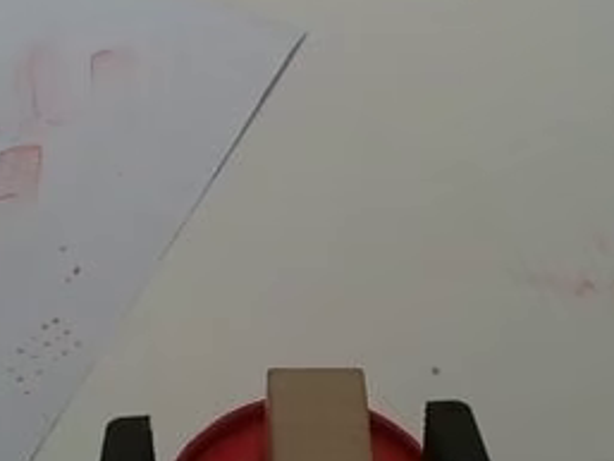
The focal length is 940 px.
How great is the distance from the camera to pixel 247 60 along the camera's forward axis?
0.28 m

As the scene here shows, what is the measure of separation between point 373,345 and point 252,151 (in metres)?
0.07

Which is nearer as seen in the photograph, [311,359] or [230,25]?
[311,359]

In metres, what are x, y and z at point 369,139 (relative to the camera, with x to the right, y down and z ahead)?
(0.018, -0.027, 0.274)

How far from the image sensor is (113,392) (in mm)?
231

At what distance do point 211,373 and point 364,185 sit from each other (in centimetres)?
7.0

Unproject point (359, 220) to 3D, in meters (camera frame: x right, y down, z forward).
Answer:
(0.014, -0.003, 0.260)

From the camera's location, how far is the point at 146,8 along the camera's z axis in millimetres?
293

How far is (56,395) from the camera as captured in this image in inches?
9.03

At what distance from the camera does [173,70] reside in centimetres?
28.0

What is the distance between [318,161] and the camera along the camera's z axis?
269 mm

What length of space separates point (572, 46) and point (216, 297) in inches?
5.56

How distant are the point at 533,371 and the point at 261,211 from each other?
0.272 feet

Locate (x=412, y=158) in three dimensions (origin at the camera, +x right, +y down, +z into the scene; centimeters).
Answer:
(3.0, -2.1, 27.2)

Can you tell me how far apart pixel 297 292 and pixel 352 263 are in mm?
17

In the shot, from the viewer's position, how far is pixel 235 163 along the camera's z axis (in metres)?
0.27

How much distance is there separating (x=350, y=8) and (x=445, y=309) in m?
0.11

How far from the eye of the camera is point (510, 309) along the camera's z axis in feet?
0.82

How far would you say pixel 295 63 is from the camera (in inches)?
11.26
